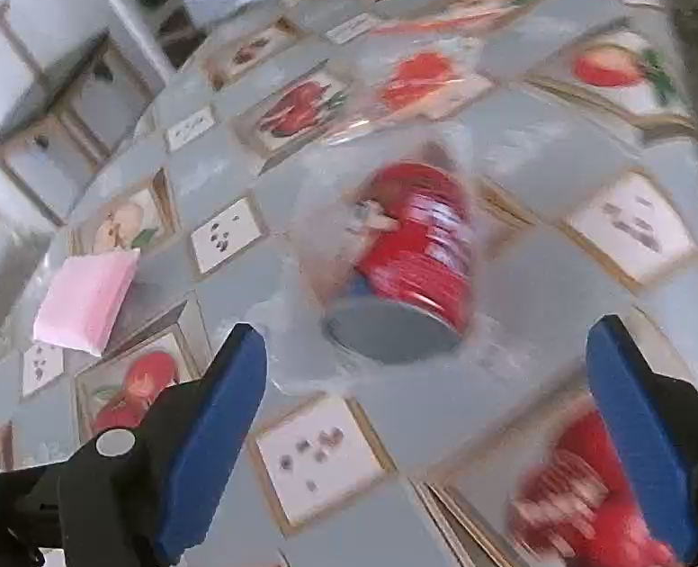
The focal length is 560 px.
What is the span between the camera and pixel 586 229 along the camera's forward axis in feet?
0.899

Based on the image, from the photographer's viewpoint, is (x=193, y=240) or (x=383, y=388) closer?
(x=383, y=388)

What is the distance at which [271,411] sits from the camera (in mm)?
306

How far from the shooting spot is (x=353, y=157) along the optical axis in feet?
1.355

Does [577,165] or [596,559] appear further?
[577,165]

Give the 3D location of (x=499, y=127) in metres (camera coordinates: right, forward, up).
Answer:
(0.102, 0.357, 0.106)

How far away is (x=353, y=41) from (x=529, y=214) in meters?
0.330

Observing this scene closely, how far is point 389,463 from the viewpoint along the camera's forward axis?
0.840 feet

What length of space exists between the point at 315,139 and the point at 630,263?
282 mm

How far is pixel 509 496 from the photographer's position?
0.216 m

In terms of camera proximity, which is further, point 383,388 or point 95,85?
point 95,85

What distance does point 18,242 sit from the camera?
1817 millimetres

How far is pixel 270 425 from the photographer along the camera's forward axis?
301 mm

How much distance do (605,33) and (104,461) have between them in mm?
433

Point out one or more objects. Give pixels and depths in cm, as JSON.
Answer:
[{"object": "red can", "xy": [416, 251], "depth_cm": 24.3}]

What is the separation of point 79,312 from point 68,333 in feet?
0.064

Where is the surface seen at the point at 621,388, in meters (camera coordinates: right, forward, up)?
(0.049, 0.092, -0.021)

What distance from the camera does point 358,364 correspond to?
0.981 feet
